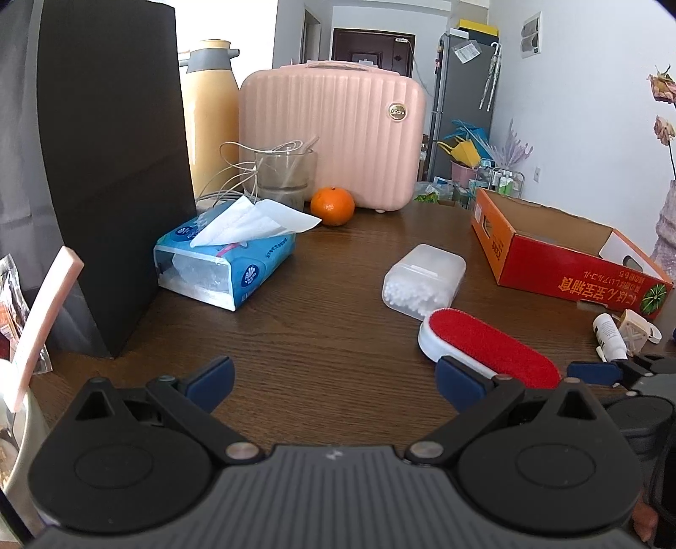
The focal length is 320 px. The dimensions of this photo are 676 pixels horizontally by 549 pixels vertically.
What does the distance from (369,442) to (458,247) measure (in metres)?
0.336

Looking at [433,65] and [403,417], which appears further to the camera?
[433,65]

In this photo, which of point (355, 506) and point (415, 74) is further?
point (415, 74)

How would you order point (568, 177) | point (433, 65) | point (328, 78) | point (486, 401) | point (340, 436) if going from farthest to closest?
point (433, 65)
point (568, 177)
point (328, 78)
point (340, 436)
point (486, 401)

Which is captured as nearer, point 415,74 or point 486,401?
point 486,401

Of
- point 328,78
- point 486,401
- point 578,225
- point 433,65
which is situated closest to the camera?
point 486,401

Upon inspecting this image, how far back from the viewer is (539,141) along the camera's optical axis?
1.541 meters

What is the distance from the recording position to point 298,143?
1.508ft

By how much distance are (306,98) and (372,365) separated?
0.397 m

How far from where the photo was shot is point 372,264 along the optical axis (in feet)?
1.224

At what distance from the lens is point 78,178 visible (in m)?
0.159

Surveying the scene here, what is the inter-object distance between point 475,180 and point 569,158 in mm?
973

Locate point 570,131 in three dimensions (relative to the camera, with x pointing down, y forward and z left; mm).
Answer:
(-788, 1175, -1228)

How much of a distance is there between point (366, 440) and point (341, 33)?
16.462ft

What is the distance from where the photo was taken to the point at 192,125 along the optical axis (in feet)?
1.534

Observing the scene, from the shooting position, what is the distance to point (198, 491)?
4.4 cm

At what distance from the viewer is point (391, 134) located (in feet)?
1.445

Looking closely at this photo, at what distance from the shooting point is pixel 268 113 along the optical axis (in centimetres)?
43.9

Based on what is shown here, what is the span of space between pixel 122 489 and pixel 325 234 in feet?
1.344

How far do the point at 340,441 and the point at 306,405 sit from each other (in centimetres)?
3.5

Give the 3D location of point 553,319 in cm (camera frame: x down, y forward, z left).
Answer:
(4.4, 29.9, -24.9)

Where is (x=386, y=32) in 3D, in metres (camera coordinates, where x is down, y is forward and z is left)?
(-3.543, 3.421, -0.722)

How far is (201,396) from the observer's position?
4.01 inches
